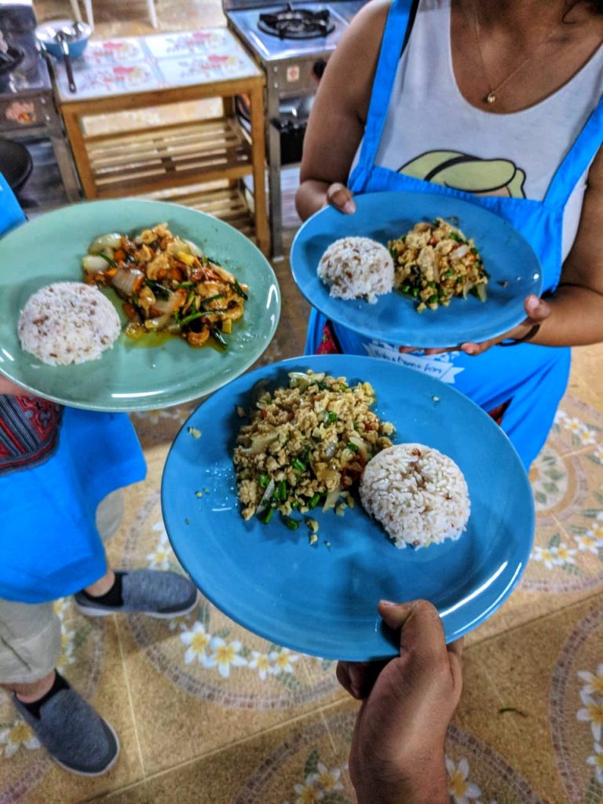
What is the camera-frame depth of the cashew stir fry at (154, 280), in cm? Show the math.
Edge pixels: (91, 242), (229, 334)
Physical size parallel to the image plane ≈ 16.5 cm
Size in pixels = √((229 - 91)² + (334 - 242)²) = 166 px
Focal length ≈ 540 px
Distance from the camera = focal length × physical size / size in pixels = 540 × 16.5 / 166 = 53.7 cm
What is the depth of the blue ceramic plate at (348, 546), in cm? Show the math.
Edge pixels: (161, 509), (534, 509)
Physical size parallel to the image plane ≈ 28.2 cm
Size in pixels = 534 - 161 = 373 px
Distance from the camera = focal length × physical size / size in pixels = 540 × 28.2 / 373 = 40.8 cm
